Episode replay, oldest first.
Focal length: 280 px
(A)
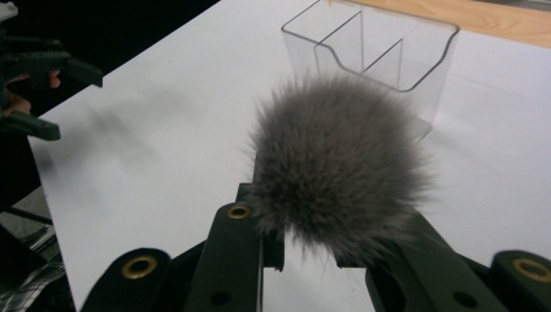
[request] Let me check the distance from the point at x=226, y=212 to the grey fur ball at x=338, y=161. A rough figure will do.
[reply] The Euclidean distance from the point at x=226, y=212 to the grey fur ball at x=338, y=161 measures 4 cm.
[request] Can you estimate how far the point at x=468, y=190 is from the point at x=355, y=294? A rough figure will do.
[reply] Taking depth into account, the point at x=355, y=294 and the point at x=468, y=190 are 12 cm apart.
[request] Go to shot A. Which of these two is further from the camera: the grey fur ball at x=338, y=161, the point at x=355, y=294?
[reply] Comparing the point at x=355, y=294 and the grey fur ball at x=338, y=161, the more distant object is the point at x=355, y=294.
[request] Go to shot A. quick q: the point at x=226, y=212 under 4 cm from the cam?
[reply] No.
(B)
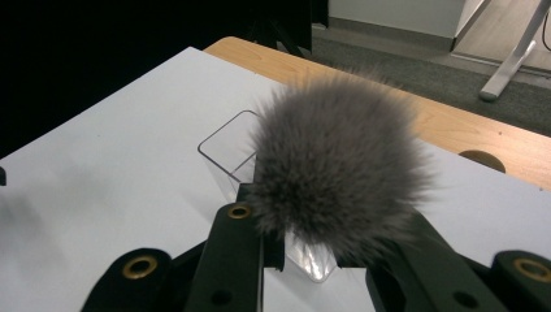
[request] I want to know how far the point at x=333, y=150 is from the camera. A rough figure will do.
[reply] The point at x=333, y=150 appears at a camera distance of 7 cm.
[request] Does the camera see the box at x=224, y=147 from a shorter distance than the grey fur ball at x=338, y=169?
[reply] No.
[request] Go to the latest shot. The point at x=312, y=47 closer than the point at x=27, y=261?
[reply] No.
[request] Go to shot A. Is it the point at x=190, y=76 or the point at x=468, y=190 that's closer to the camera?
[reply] Out of the point at x=190, y=76 and the point at x=468, y=190, closest to the camera is the point at x=468, y=190.
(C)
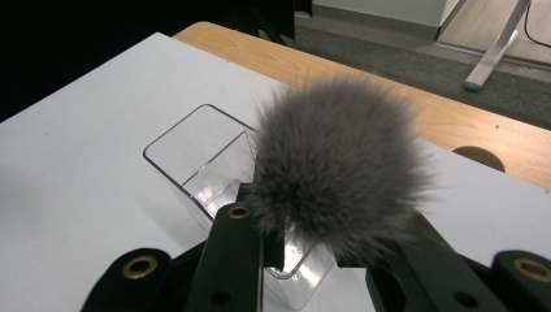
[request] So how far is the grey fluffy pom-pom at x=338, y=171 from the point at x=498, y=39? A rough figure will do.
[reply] A string stretched from the grey fluffy pom-pom at x=338, y=171 to the point at x=498, y=39 would measure 185 cm.
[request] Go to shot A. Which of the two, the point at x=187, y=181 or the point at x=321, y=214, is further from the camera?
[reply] Of the point at x=187, y=181 and the point at x=321, y=214, the camera is farther from the point at x=187, y=181.
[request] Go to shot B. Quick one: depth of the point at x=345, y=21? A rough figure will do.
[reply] The point at x=345, y=21 lies at roughly 195 cm from the camera.
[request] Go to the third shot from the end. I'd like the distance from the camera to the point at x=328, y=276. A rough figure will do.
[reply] The point at x=328, y=276 is at a depth of 21 cm.
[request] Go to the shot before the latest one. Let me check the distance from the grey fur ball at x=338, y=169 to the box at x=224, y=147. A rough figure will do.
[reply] From the grey fur ball at x=338, y=169 to the box at x=224, y=147 it is 20 cm.
